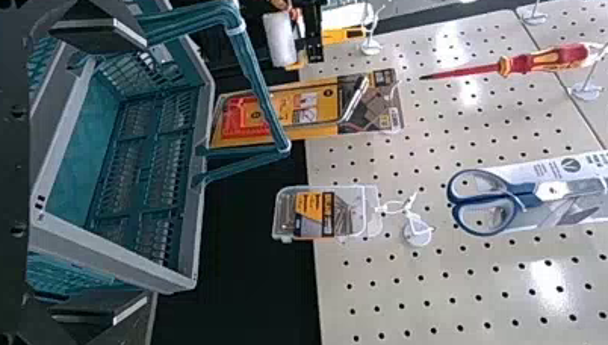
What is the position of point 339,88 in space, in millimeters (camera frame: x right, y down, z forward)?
(52, -122, 476)

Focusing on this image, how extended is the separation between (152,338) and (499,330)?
0.45m

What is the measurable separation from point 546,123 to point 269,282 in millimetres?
454

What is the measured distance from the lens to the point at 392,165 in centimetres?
47.8

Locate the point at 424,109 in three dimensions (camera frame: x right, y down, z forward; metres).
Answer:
(0.189, -0.099, 0.514)

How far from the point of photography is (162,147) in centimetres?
43.8

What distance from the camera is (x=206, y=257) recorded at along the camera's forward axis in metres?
0.51

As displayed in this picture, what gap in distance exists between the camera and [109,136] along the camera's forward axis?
1.524 feet

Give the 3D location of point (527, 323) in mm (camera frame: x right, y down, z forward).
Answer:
(242, 163, 354)

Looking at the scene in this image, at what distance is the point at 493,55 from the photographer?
1.773 feet

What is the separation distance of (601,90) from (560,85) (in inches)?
1.91

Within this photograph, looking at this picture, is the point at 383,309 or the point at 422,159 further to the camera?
the point at 422,159

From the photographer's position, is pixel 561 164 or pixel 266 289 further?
pixel 266 289

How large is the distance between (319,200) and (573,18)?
1.824 ft

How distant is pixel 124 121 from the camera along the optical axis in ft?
1.56

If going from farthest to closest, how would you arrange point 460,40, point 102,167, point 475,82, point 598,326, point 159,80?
point 460,40
point 475,82
point 159,80
point 102,167
point 598,326

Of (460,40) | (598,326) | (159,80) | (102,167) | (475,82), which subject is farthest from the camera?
(460,40)

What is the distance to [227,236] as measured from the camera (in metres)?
0.52

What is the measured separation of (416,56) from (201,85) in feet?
1.20

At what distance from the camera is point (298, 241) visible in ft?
1.59

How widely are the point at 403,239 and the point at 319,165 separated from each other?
6.41 inches

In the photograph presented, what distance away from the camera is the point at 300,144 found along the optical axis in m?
0.56

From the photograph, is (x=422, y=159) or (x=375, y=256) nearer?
(x=375, y=256)
